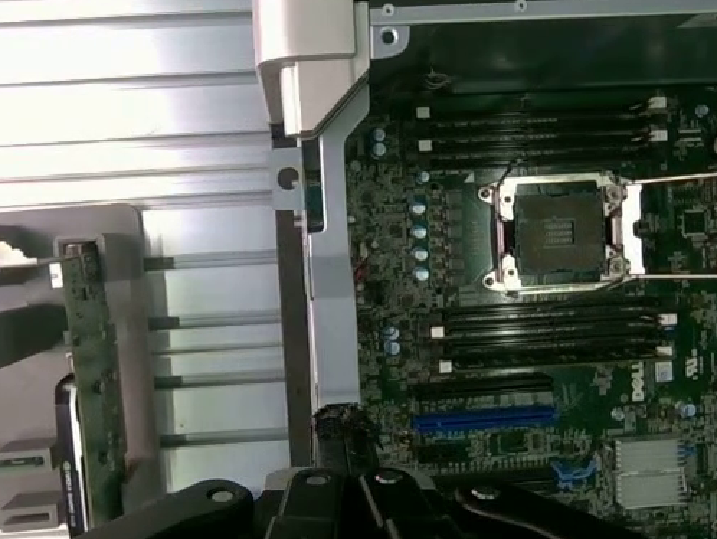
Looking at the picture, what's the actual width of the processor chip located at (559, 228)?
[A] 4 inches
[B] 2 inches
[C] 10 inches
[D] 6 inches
B
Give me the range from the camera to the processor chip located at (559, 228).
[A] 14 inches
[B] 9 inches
A
